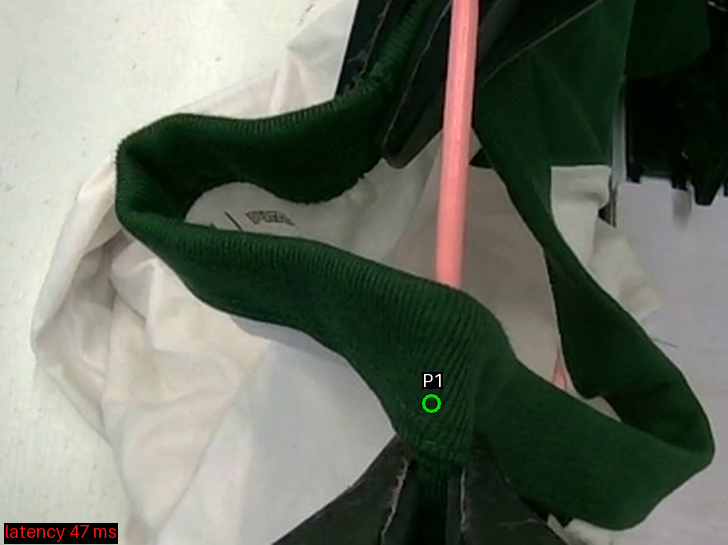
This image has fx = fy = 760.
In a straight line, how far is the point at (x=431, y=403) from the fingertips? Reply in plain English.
Looks like 29 mm.
